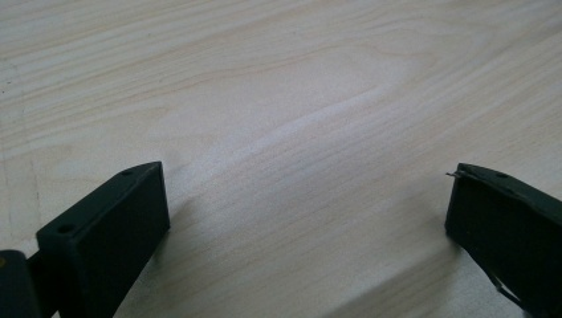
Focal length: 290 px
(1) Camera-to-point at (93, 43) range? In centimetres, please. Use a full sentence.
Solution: The camera sees the point at (93, 43) at a depth of 14.0 centimetres.
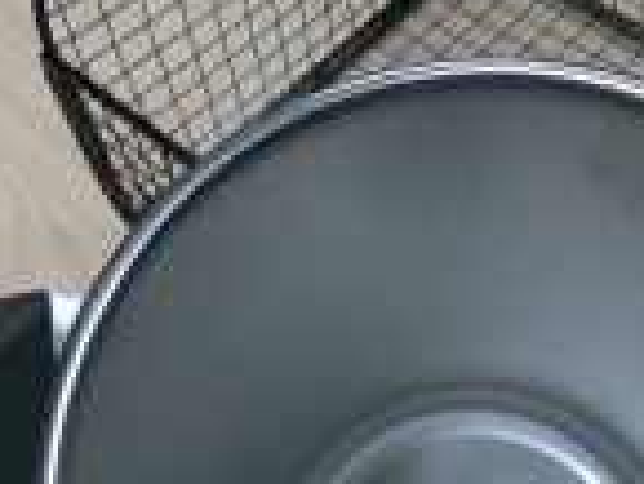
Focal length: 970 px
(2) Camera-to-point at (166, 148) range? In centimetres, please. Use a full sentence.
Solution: The camera sees the point at (166, 148) at a depth of 26.3 centimetres.
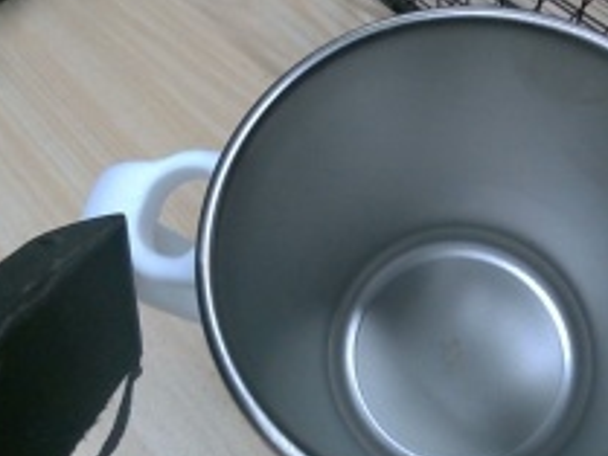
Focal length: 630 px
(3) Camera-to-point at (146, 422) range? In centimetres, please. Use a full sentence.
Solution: The camera sees the point at (146, 422) at a depth of 20.1 centimetres.
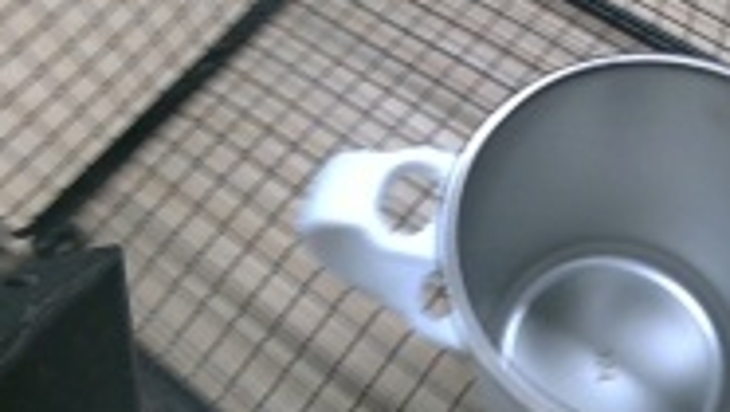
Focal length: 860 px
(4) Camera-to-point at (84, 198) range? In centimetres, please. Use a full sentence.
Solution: The camera sees the point at (84, 198) at a depth of 32.3 centimetres.
